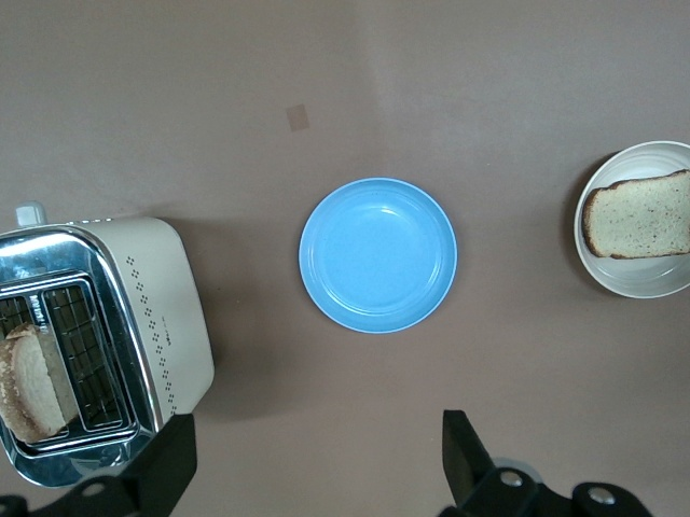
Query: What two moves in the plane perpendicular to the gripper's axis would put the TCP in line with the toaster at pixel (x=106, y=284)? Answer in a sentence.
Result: Shift 206 mm left and 25 mm up.
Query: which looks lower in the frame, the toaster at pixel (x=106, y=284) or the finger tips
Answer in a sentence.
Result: The finger tips are lower in the frame.
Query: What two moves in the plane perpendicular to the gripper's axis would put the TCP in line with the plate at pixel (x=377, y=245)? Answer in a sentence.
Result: Shift 48 mm right and 52 mm up.
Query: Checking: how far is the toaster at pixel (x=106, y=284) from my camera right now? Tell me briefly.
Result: 369 mm or so.
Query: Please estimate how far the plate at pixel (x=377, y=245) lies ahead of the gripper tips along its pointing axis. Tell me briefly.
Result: 383 mm ahead.
